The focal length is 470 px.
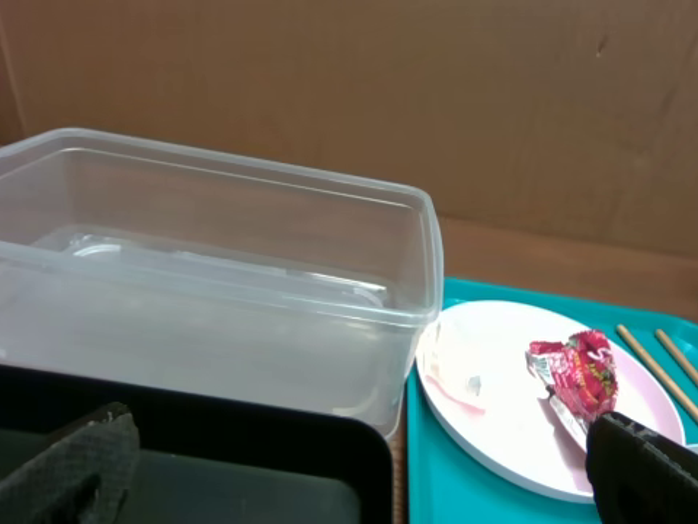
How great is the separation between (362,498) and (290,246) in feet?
0.761

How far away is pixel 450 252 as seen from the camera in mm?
532

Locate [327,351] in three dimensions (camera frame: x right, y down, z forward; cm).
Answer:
(-1.1, 4.9, 26.1)

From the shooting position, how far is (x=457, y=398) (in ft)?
1.061

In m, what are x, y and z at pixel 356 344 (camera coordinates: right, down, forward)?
(0.005, 0.045, 0.257)

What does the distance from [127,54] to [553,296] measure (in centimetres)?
54.9

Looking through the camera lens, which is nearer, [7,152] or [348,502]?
[348,502]

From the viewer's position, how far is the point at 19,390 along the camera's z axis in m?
0.255

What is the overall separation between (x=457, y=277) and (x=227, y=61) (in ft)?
1.190

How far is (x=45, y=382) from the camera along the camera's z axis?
25.2 centimetres

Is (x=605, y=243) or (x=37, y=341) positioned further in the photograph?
(x=605, y=243)

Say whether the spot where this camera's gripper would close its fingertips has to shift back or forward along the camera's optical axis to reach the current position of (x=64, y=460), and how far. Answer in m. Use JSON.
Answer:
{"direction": "back", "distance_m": 0.021}

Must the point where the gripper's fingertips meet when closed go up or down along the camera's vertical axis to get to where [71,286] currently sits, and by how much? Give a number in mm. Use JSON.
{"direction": "up", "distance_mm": 21}

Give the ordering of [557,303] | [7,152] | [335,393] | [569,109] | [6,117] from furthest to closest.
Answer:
[6,117] > [569,109] > [557,303] > [7,152] > [335,393]

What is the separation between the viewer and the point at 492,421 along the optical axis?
31.3 centimetres

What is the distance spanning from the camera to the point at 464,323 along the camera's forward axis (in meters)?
0.384

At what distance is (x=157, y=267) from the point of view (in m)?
0.415

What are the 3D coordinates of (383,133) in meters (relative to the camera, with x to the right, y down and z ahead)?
(0.042, -0.157, 0.576)

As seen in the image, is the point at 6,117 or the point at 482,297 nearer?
the point at 482,297

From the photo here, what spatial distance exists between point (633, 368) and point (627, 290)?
7.57 inches

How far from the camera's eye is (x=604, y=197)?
0.588 meters

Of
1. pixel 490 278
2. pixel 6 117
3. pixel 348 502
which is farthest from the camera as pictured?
pixel 6 117

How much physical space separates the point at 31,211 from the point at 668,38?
63.7 cm

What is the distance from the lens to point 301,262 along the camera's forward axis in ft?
1.425

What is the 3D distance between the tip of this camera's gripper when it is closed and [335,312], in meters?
0.143

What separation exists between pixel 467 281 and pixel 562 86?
26.7 cm

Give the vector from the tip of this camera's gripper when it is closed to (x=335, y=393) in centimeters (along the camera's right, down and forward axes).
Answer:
(-1.0, 4.4, 18.4)
